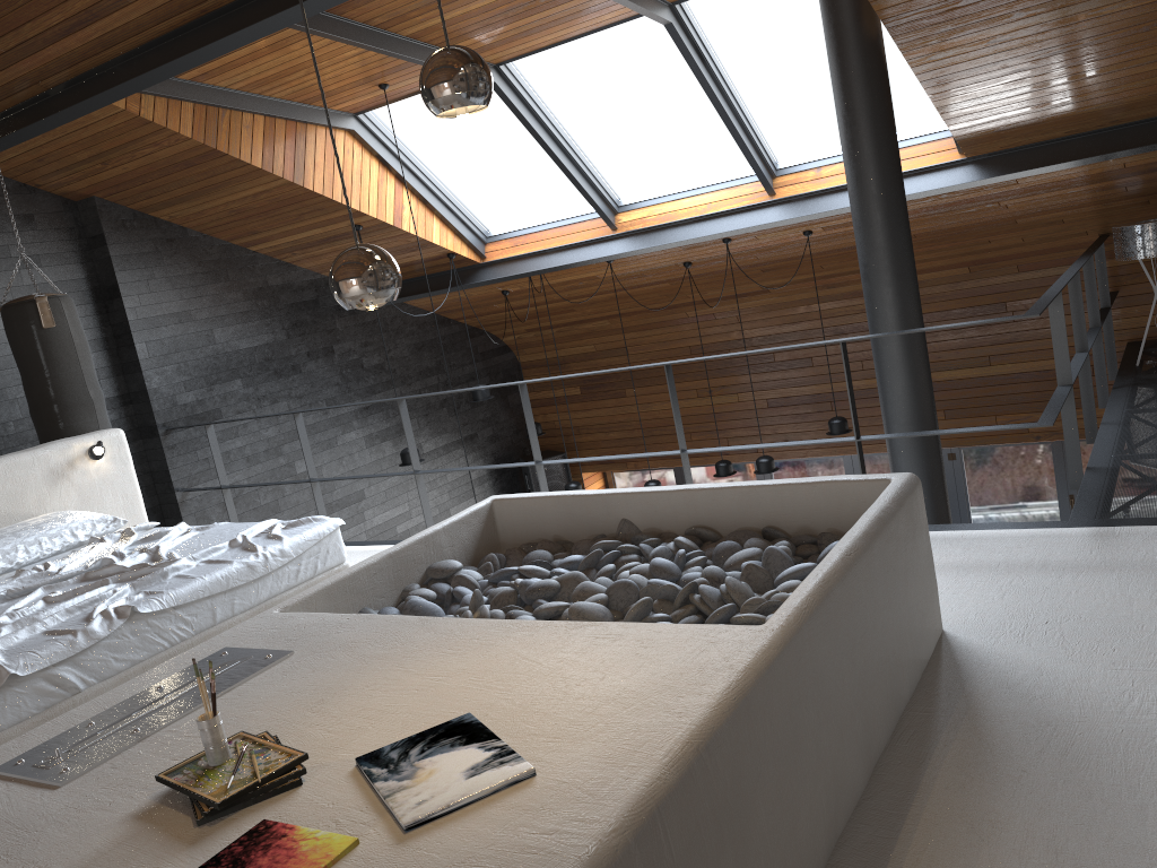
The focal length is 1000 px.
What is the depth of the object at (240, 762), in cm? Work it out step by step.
Edges: (250, 743), (228, 793)
True size: about 11.4 cm
Apparent size = sqrt((250 - 228)^2 + (793 - 743)^2) = 55 px
Depth = focal length * true size / apparent size = 1000 * 11.4 / 55 = 207.3 cm
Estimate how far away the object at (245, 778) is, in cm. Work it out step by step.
Edges: (156, 779), (307, 755)
True size: about 32.2 cm
Apparent size = sqrt((307 - 156)^2 + (779 - 755)^2) = 153 px
Depth = focal length * true size / apparent size = 1000 * 32.2 / 153 = 210.5 cm
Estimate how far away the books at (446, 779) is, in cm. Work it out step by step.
Edges: (356, 760), (534, 774)
True size: about 35.3 cm
Apparent size = sqrt((534 - 356)^2 + (774 - 760)^2) = 179 px
Depth = focal length * true size / apparent size = 1000 * 35.3 / 179 = 197.2 cm
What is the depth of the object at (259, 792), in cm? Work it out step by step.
Edges: (190, 802), (305, 754)
True size: about 26.1 cm
Apparent size = sqrt((305 - 190)^2 + (802 - 754)^2) = 125 px
Depth = focal length * true size / apparent size = 1000 * 26.1 / 125 = 208.8 cm
